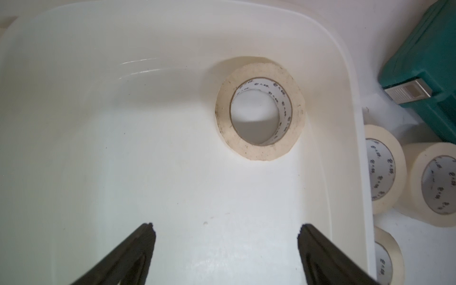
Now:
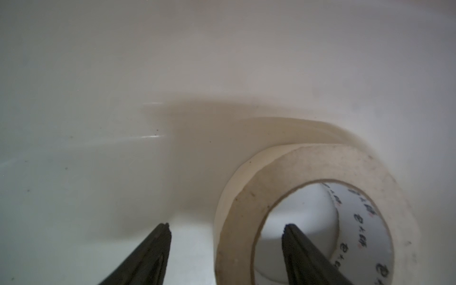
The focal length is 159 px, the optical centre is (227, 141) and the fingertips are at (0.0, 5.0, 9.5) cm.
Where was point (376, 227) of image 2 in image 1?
[286, 101]
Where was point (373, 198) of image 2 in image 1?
[282, 85]
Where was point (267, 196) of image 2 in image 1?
[235, 83]
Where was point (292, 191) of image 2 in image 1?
[246, 81]
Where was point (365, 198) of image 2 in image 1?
[280, 86]
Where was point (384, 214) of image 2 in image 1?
[288, 92]
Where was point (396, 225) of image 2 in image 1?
[293, 97]
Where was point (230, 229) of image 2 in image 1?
[220, 95]
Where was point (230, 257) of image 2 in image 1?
[221, 106]
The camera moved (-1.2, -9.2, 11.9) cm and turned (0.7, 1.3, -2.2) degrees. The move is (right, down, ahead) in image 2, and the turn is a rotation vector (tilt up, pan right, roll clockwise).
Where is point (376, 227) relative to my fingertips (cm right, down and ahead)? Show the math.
In image 1: (286, 101)
Lens distortion: small, but non-square pixels can throw off triangulation
Estimated depth ≈ 9.3 cm
Right of the camera ≈ 8.8 cm
Down from the camera ≈ 4.7 cm
From the fingertips = (right, down, depth) − fingertips = (8.8, 4.7, 9.3) − (0.0, 5.0, 9.5) = (8.8, -0.3, -0.2) cm
Would the fingertips close on that exact spot? no
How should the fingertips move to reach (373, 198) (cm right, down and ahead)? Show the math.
In image 1: (282, 85)
Lens distortion: small, but non-square pixels can throw off triangulation
Estimated depth ≈ 8.9 cm
Right of the camera ≈ 8.2 cm
Down from the camera ≈ 3.0 cm
From the fingertips = (right, down, depth) − fingertips = (8.2, 3.0, 8.9) − (0.0, 5.0, 9.5) = (8.2, -2.0, -0.6) cm
Would the fingertips close on that exact spot? no
